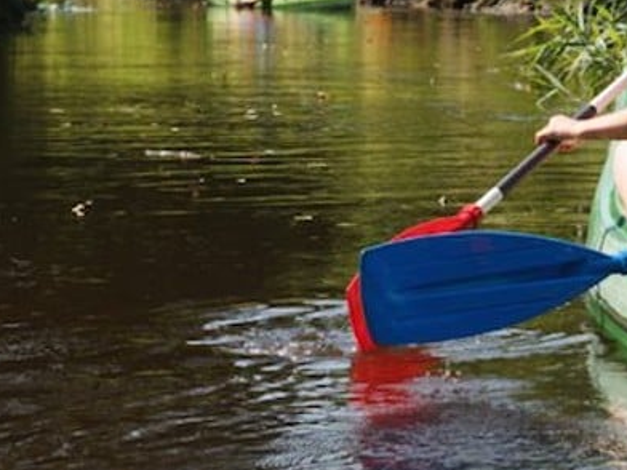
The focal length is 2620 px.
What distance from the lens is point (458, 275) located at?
22.5 feet

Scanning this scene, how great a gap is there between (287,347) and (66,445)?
4.54 ft

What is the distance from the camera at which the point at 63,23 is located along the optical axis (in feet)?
94.8

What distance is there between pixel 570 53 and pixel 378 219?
227 centimetres

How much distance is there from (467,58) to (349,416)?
1476cm

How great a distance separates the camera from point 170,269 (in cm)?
877

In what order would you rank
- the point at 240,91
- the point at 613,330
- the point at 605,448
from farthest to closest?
the point at 240,91 → the point at 613,330 → the point at 605,448

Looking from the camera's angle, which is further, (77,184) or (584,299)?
(77,184)

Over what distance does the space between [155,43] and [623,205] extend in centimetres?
1681

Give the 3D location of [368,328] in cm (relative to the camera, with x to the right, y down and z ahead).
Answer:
(14, 25, 690)

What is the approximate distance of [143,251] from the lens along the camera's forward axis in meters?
9.17

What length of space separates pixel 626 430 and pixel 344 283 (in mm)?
2347

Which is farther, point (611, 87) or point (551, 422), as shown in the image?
point (611, 87)

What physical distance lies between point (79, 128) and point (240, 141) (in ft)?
3.80

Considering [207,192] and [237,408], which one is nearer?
[237,408]

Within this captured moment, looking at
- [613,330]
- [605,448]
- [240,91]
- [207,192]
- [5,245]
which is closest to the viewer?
[605,448]

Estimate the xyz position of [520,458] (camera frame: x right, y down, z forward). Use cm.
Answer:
(46, 50, 581)

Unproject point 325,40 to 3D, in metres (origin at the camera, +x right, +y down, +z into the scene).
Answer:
(0.11, -1.81, 24.47)

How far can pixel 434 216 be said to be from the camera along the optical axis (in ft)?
32.7

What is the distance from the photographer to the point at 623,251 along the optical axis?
665 centimetres

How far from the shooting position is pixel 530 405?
6.47 m

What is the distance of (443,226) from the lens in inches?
318

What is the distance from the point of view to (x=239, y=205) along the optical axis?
1051cm
